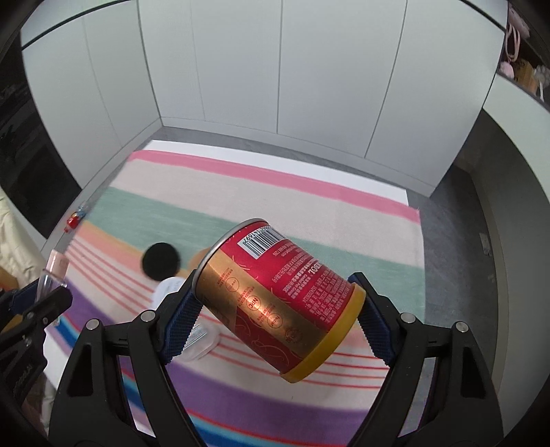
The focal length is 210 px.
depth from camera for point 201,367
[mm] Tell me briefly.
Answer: Roughly 173 mm.
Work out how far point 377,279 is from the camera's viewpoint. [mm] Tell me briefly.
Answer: 238 mm or so.
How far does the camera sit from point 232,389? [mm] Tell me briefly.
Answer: Roughly 162 mm from the viewpoint.
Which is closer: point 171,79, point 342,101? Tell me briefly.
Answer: point 342,101
